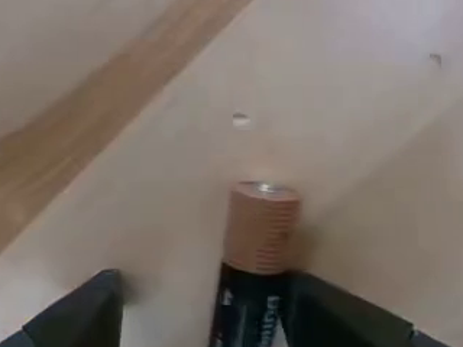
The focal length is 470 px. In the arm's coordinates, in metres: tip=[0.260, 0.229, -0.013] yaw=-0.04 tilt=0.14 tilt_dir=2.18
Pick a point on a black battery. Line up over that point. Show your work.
Black battery: pixel (249, 301)
Going straight down, the gripper lands at: (210, 292)
Offset right in the image ≈ 0.008 m
Offset up in the image ≈ 0.004 m
Image right, in the arm's axes = (cos(yaw), sin(yaw)) = (cos(-0.04), sin(-0.04)) = (0.999, -0.040)
Image up, in the arm's axes = (-sin(yaw), cos(yaw)) = (0.040, 0.999)
Move = offset right × image right + offset up × image up = 0.008 × (0.999, -0.040) + 0.004 × (0.040, 0.999) = (0.008, 0.004) m
Goal = tip + move = (0.260, 0.229) + (0.008, 0.004) = (0.268, 0.233) m
Length of the move = √(0.008² + 0.004²) = 0.009 m
Lined up to begin with (within 0.02 m)? 0.009 < 0.02, so yes
